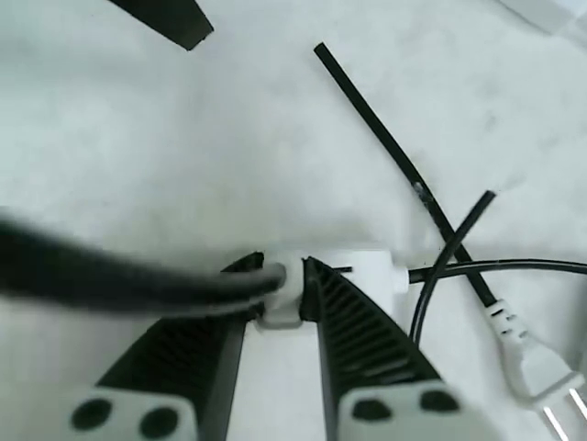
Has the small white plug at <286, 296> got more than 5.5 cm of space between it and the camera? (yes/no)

Yes.

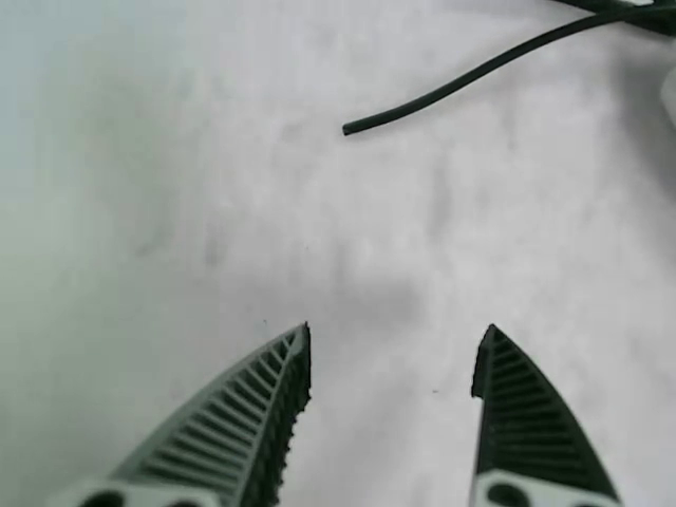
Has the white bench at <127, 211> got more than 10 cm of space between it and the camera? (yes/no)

Yes.

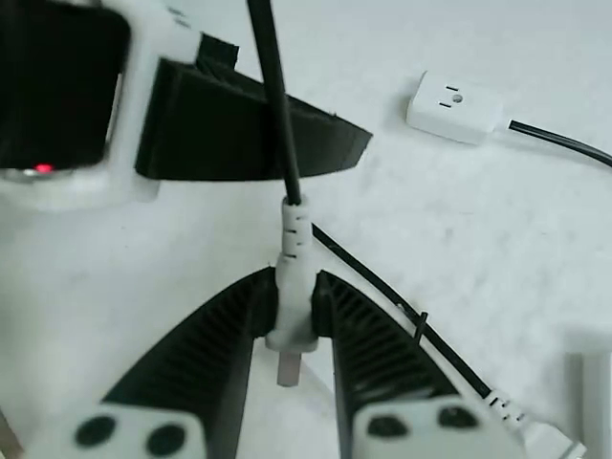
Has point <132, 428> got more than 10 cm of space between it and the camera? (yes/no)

No.

